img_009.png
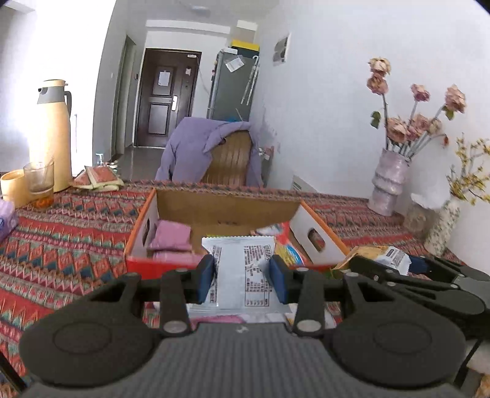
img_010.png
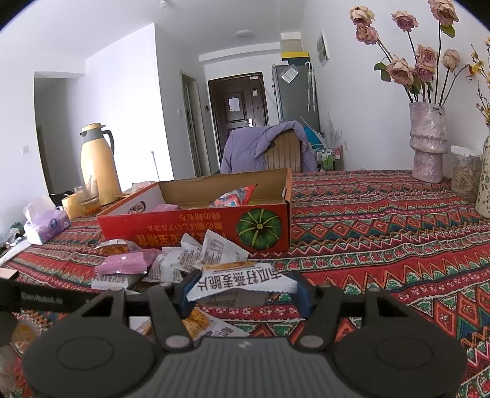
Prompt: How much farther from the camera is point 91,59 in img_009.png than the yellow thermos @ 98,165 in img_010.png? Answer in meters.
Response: 1.10 m

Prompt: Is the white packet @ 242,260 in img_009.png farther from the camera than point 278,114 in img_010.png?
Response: No

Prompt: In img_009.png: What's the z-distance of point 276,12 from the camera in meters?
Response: 2.07 m

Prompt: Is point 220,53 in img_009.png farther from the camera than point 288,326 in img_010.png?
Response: Yes

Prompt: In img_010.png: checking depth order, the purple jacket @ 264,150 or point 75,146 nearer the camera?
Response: The purple jacket @ 264,150

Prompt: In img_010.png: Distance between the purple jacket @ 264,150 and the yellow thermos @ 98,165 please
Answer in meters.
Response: 0.85 m

